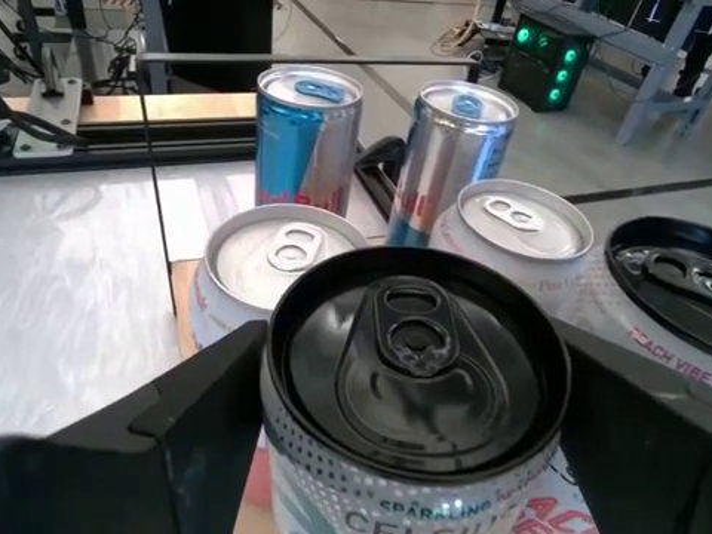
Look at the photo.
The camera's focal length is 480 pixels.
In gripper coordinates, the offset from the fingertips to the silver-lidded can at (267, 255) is 3.8 cm to the left, 0.5 cm up and 5.0 cm forward.
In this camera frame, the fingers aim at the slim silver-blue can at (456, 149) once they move up.
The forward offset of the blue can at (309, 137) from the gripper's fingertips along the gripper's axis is 13.6 cm.
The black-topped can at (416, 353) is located 1.9 cm from the end effector's fingertips.
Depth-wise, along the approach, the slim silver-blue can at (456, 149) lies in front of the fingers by 14.6 cm.
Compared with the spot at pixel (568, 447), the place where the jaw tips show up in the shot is higher.
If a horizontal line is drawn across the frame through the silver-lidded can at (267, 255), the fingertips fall below it.
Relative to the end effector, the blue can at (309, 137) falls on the left.
